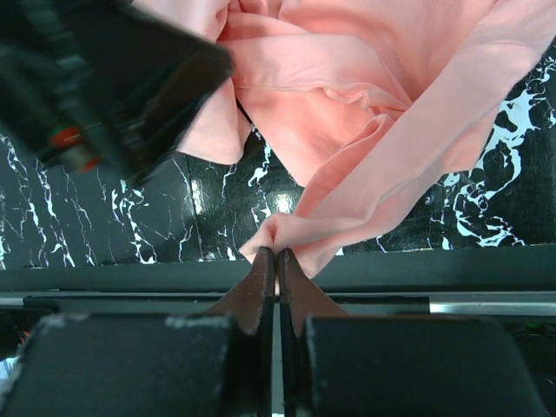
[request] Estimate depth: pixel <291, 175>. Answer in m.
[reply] roughly 0.294 m
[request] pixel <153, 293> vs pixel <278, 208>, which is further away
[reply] pixel <153, 293>
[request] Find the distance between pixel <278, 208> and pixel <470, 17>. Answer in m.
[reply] roughly 0.194 m
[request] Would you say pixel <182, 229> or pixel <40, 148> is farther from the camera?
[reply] pixel <182, 229>
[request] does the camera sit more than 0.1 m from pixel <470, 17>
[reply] yes
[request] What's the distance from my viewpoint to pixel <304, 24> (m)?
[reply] roughly 0.237 m
